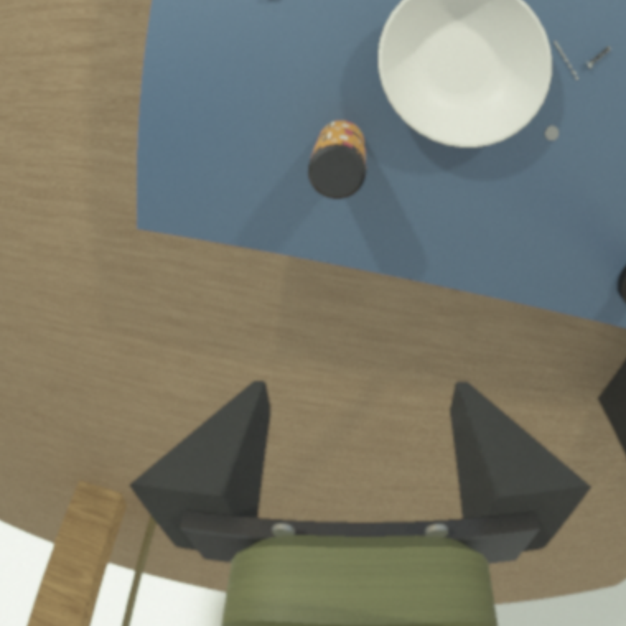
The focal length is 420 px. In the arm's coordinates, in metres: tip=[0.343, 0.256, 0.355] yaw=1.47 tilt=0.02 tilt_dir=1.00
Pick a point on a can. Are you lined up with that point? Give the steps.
Can: at (338, 160)
Going straight down, the gripper lands at: (357, 166)
Offset right in the image: about -0.016 m
Offset up in the image: about 0.005 m
Image right, in the arm's axes = (cos(yaw), sin(yaw)) = (cos(1.47), sin(1.47)) = (0.101, 0.995)
Image up, in the arm's axes = (-sin(yaw), cos(yaw)) = (-0.995, 0.101)
Move = offset right * image right + offset up * image up = -0.016 * (0.101, 0.995) + 0.005 * (-0.995, 0.101) = (-0.007, -0.015) m
Target = tip + move = (0.343, 0.256) + (-0.007, -0.015) = (0.336, 0.241) m
Distance to move = sqrt((-0.007)^2 + (-0.015)^2) = 0.017 m
Lined up (within 0.02 m)? 0.017 < 0.02, so yes
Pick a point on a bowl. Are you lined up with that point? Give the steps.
Bowl: at (465, 61)
Going straight down, the gripper lands at: (357, 166)
Offset right in the image: about 0.123 m
Offset up in the image: about 0.096 m
Image right, in the arm's axes = (cos(yaw), sin(yaw)) = (cos(1.47), sin(1.47)) = (0.101, 0.995)
Image up, in the arm's axes = (-sin(yaw), cos(yaw)) = (-0.995, 0.101)
Move = offset right * image right + offset up * image up = 0.123 * (0.101, 0.995) + 0.096 * (-0.995, 0.101) = (-0.083, 0.132) m
Target = tip + move = (0.343, 0.256) + (-0.083, 0.132) = (0.260, 0.388) m
Distance to move = sqrt((-0.083)^2 + 0.132^2) = 0.156 m
Lined up (within 0.02 m)? 0.156 >= 0.02, so no
